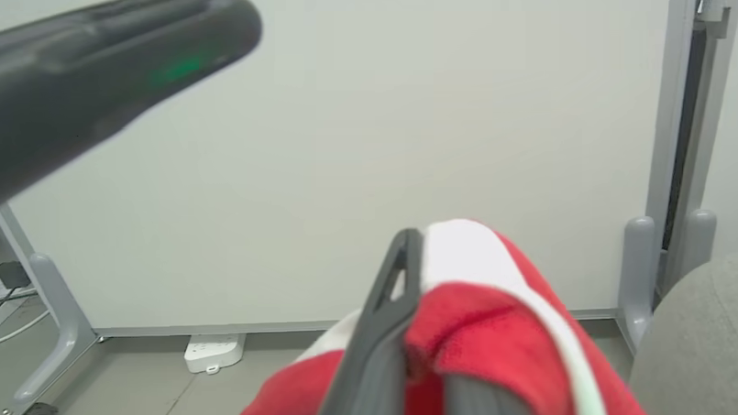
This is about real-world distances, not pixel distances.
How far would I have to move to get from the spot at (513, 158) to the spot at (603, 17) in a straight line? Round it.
Approximately 19 cm
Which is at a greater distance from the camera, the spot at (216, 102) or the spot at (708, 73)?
The spot at (216, 102)
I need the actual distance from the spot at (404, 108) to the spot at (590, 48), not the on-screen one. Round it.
Approximately 23 cm
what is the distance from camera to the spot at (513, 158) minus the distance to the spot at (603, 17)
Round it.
Approximately 9 cm
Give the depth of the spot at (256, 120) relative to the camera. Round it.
Approximately 62 cm
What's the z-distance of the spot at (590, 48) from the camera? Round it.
Approximately 50 cm
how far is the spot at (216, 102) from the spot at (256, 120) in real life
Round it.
Approximately 5 cm
